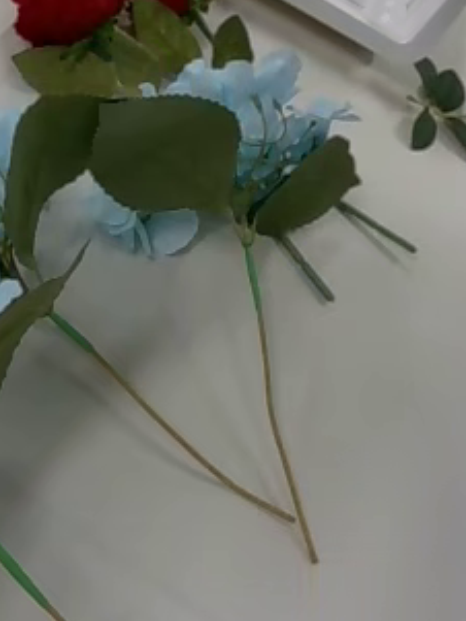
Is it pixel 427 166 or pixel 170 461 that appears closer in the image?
pixel 170 461

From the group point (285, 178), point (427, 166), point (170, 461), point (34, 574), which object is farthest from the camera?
point (427, 166)

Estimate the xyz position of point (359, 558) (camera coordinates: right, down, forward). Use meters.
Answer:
(0.067, 0.131, 0.475)

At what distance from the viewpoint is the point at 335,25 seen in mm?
672

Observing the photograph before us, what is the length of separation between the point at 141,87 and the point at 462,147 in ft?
0.995

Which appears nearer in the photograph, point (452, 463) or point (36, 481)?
point (36, 481)

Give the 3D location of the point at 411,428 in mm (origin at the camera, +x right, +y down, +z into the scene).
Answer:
(109, 70, 534)

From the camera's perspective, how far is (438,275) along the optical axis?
613 mm

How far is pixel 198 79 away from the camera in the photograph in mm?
459

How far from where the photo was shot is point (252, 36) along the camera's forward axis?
2.163 feet

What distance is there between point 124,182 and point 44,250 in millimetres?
74

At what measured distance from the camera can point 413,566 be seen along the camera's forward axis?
0.488m

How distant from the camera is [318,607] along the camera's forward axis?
1.480 ft

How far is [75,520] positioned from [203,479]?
0.075 metres

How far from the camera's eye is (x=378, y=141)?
66.0 centimetres

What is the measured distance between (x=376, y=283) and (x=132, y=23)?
255mm

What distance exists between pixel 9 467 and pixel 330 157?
0.905ft

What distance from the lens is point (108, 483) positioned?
1.409ft

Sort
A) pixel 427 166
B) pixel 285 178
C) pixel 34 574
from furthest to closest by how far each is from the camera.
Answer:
pixel 427 166
pixel 285 178
pixel 34 574

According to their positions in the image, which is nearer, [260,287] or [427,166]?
[260,287]

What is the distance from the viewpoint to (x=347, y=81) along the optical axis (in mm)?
683

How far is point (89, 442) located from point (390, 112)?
0.405 meters

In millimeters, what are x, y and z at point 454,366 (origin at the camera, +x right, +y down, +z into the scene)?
(148, 35, 576)
